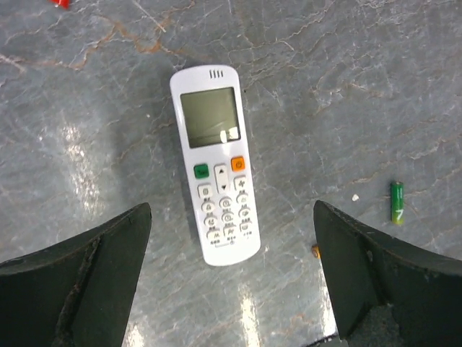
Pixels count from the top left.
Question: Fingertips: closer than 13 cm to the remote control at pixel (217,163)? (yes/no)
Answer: Yes.

